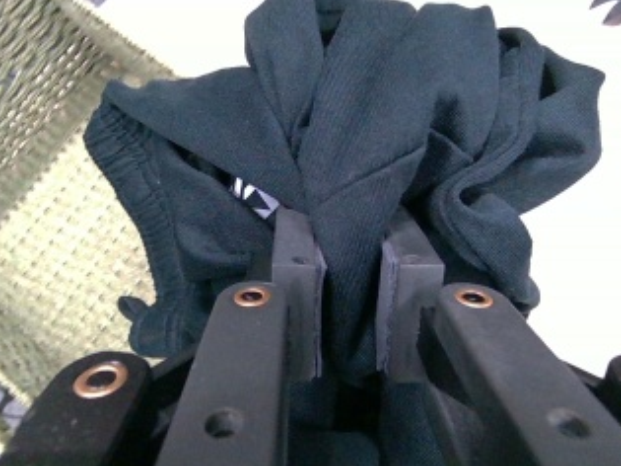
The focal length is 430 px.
the spot at pixel (x=245, y=344) distance from lens: 65 mm
the spot at pixel (x=85, y=237) camera distance: 397 mm
the spot at pixel (x=34, y=153) camera depth: 416 mm
which nearer the spot at pixel (x=32, y=188) or the spot at pixel (x=485, y=297): The spot at pixel (x=485, y=297)
